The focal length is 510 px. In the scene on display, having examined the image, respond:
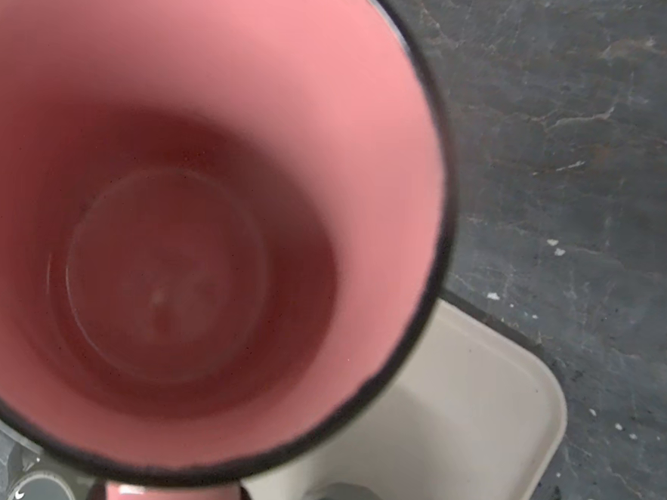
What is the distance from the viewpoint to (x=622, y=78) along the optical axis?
44.9 cm

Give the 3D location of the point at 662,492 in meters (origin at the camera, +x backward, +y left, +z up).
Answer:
(-0.367, -0.175, -0.127)

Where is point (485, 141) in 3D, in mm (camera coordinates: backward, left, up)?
(-437, -107, 79)

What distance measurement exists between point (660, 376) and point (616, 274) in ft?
0.20

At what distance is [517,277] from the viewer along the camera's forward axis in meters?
0.41

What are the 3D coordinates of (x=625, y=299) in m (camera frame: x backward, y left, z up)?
(-0.400, -0.176, -0.028)

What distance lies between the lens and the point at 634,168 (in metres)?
0.43

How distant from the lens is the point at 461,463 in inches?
14.41

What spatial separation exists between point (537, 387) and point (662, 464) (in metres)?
0.07

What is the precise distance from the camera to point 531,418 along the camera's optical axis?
37.4 centimetres

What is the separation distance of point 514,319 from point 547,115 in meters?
0.15

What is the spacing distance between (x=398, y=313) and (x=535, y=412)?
0.32 m

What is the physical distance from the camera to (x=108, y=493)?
7.5cm

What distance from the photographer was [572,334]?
0.39m

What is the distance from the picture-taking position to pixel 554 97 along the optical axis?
1.465 ft

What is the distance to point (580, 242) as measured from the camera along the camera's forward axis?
0.41m
